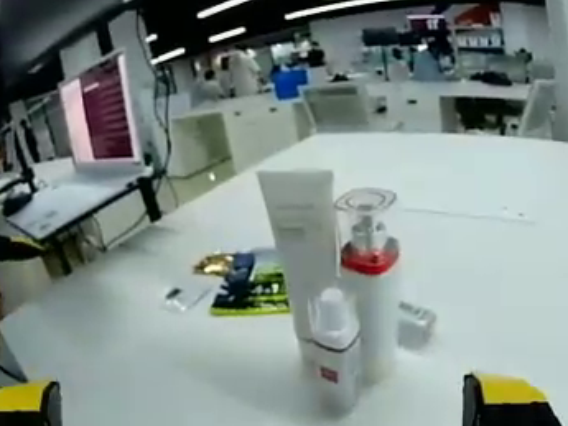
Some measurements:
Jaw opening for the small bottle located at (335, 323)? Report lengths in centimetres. 3.2 centimetres
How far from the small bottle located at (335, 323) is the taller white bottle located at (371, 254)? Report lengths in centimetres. 5.5 centimetres
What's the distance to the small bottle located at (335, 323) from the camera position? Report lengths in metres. 0.222 metres
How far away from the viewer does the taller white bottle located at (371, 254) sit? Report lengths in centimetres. 23.5 centimetres
